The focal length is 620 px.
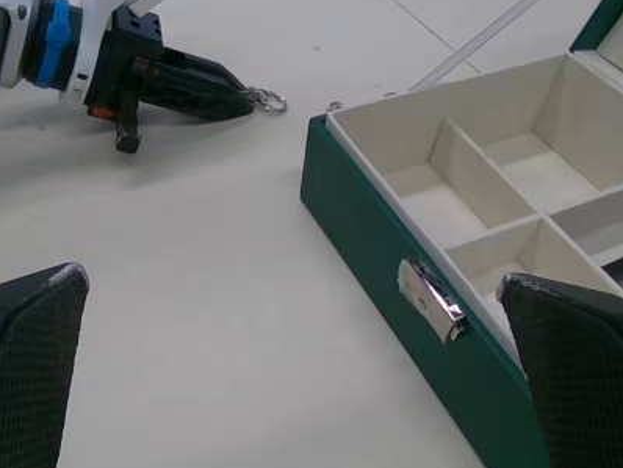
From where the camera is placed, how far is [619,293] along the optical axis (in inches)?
10.78

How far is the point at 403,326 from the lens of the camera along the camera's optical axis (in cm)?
28.4

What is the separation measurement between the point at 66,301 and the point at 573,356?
0.238 feet

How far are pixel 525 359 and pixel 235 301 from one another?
0.679 feet

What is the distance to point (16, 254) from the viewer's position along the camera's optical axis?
30.1 centimetres

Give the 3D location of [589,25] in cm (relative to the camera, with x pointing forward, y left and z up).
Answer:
(35.9, -15.5, 11.7)

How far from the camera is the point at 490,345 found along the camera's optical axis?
230mm

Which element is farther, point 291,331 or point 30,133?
point 30,133

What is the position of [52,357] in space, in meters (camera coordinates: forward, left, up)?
(0.081, 0.036, -0.017)

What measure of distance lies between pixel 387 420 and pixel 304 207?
5.07 inches

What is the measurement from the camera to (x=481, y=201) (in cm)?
34.1

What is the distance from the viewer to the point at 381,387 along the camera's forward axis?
273mm

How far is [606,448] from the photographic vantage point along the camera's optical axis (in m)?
0.078

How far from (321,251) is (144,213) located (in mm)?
99

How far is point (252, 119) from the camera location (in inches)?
15.42

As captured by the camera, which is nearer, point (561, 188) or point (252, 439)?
point (252, 439)

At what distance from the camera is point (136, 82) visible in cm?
33.7

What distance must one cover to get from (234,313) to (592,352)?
0.222m

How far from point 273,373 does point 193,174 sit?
0.447 feet

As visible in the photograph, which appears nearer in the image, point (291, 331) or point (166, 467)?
point (166, 467)

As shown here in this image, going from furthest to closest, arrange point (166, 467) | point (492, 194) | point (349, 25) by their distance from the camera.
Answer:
1. point (349, 25)
2. point (492, 194)
3. point (166, 467)

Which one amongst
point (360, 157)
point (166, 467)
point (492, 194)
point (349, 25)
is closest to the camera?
point (166, 467)

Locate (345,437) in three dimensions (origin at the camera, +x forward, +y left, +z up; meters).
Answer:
(0.255, -0.013, -0.085)
